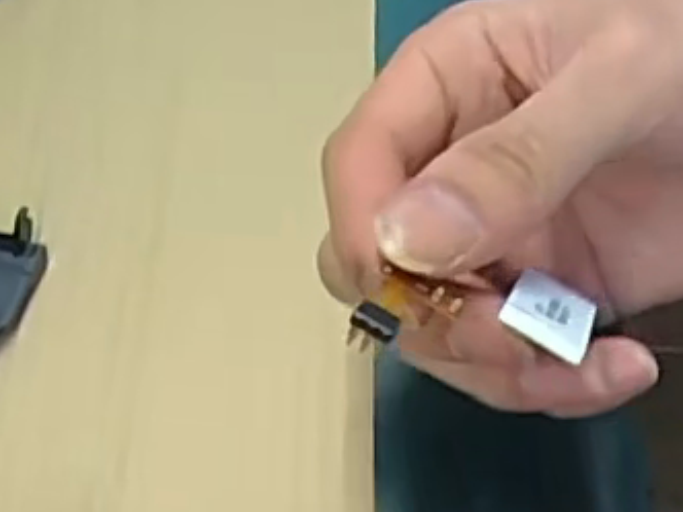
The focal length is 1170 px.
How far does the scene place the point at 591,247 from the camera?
0.27 m

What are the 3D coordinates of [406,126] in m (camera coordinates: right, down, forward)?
(0.014, -0.027, 0.244)

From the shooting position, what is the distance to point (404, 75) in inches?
9.86

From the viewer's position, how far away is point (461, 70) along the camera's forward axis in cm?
25.2

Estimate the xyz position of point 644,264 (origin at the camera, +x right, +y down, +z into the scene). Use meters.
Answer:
(0.070, 0.002, 0.270)

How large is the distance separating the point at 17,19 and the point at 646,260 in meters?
0.21

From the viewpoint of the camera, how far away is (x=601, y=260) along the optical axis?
271mm

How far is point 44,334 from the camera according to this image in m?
0.30

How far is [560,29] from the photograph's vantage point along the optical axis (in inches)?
9.73

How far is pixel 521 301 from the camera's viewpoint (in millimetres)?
218

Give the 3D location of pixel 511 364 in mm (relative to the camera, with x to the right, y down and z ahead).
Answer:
(32, 20, 223)

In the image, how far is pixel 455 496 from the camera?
291 millimetres

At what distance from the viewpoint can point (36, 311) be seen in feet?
1.01
